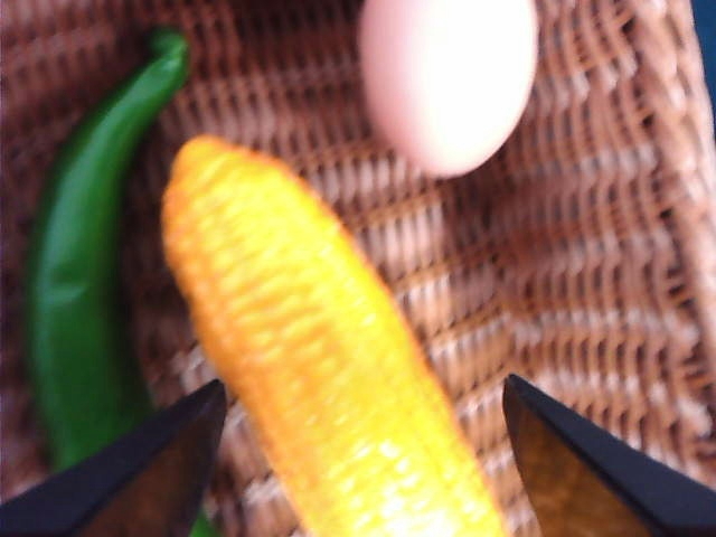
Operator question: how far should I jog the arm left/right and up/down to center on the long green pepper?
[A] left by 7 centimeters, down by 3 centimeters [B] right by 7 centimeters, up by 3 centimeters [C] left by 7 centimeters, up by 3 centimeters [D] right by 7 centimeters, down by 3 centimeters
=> C
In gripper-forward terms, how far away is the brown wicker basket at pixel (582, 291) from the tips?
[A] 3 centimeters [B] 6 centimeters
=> A
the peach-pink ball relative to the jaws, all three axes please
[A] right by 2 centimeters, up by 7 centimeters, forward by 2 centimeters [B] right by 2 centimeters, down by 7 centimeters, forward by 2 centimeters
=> A
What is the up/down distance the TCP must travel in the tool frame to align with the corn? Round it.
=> up by 1 centimeter
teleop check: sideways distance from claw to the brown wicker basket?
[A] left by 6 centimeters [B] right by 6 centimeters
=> B
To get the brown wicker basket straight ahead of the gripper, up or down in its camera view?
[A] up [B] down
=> A
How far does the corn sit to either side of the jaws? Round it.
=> left by 1 centimeter
